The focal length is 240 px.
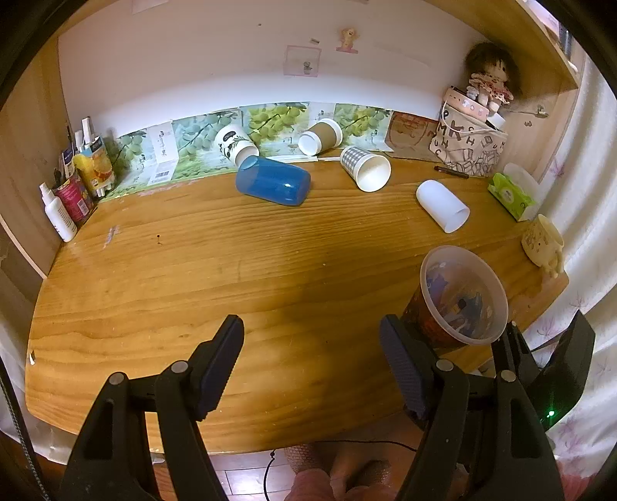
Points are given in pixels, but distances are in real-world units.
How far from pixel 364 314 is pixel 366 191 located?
23.3 centimetres

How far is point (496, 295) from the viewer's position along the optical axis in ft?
0.502

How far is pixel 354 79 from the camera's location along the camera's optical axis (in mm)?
406

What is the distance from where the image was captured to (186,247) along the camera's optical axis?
11.55 inches

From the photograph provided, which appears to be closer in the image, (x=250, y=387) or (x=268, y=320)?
(x=250, y=387)

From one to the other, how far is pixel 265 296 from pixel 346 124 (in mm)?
451

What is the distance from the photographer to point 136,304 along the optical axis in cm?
23.2

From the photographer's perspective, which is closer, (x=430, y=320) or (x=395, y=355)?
(x=395, y=355)

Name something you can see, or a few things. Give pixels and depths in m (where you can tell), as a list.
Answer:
- doll (492, 79)
- wooden table (193, 270): 0.272 m
- green tissue pack (511, 195)
- cream mug (542, 243)

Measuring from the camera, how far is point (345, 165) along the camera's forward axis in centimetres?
41.1

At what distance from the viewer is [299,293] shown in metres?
0.266

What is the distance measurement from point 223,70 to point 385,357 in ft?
1.773

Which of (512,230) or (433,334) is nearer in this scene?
(433,334)

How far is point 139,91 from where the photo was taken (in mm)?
293

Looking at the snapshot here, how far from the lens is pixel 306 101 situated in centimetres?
43.2

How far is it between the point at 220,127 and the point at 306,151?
0.194 m

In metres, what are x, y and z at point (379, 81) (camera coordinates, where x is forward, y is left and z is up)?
(0.415, -0.160, 0.403)

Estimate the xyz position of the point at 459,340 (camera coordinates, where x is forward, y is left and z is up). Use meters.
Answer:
(0.129, -0.101, -0.056)
